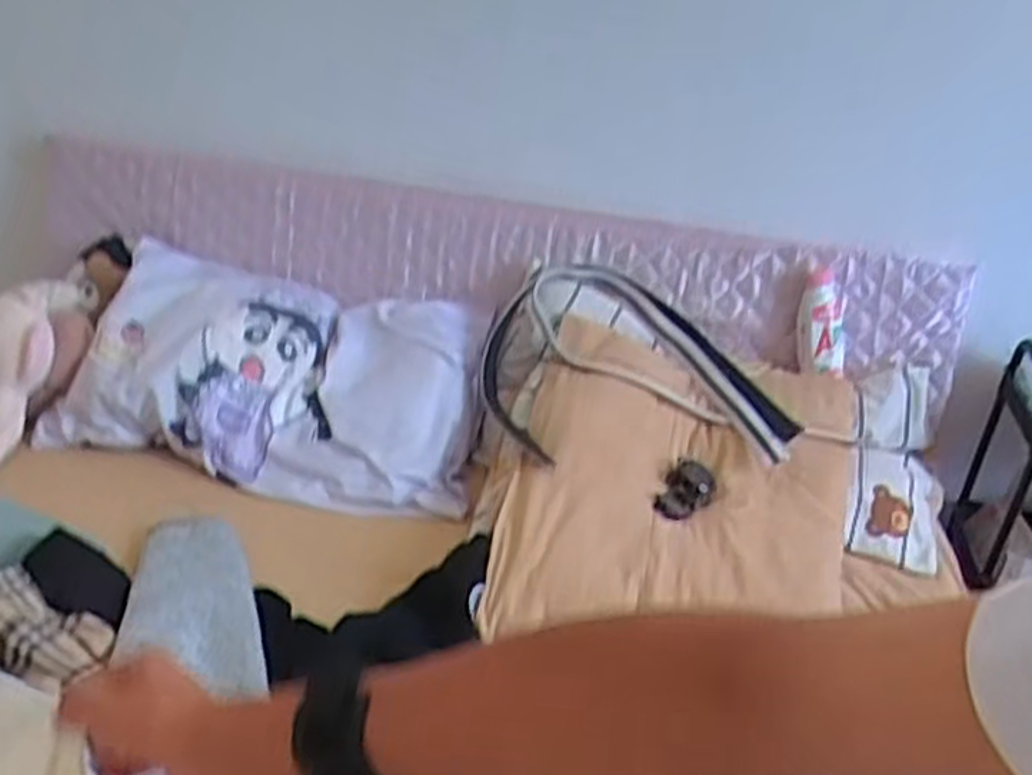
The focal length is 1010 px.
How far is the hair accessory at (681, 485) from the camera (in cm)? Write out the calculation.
Edges: (700, 462), (671, 520)
Real size ~ 8.6 cm
Size in pixels = sqrt((700 - 671)**2 + (520 - 462)**2) = 65 px
Distance from the camera = focal length * real size / size in pixels = 1010 * 8.6 / 65 = 133.6 cm
